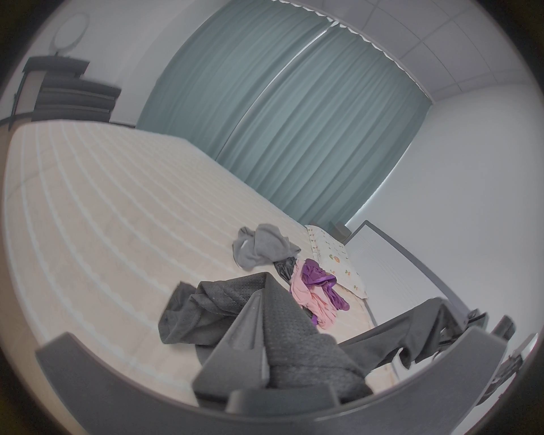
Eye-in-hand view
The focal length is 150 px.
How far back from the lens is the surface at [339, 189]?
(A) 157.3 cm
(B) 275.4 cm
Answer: A
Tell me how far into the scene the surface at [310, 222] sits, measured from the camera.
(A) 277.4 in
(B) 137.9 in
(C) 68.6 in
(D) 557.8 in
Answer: C
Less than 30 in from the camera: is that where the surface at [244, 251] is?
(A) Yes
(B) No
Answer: A
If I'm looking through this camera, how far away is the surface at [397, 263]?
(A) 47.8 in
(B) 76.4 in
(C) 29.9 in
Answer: C
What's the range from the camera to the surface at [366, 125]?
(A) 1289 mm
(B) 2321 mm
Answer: A
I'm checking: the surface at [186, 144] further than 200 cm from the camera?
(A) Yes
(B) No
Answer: B
